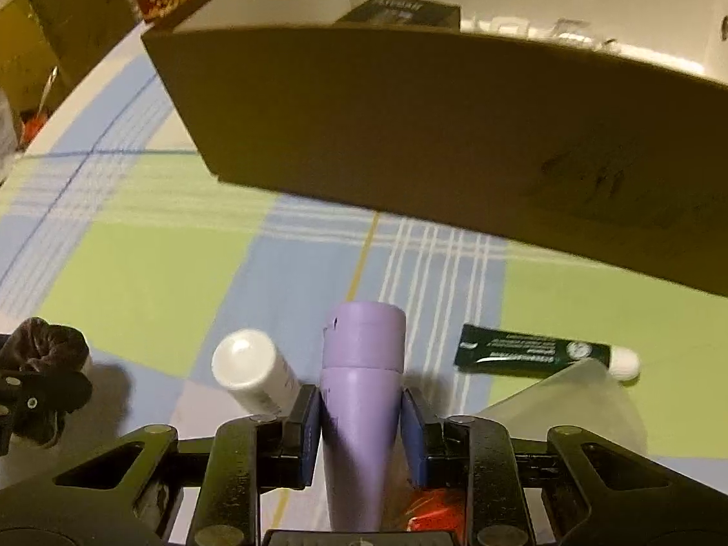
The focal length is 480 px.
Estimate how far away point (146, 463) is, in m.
0.07
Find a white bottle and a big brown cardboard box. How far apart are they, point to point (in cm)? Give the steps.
White bottle: pixel (252, 370), depth ≈ 17.8 cm
Big brown cardboard box: pixel (668, 157), depth ≈ 16.1 cm
Offset across the image ≈ 18.5 cm
Depth offset = 17.8 − 16.1 = 1.7 cm
Straight-line distance = √(offset across the image² + depth offset²) = √(18.5² + 1.7²) = 18.6 cm
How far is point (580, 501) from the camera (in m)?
0.07
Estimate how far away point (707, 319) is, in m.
0.20
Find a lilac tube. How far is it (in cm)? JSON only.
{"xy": [363, 338], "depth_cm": 13.5}
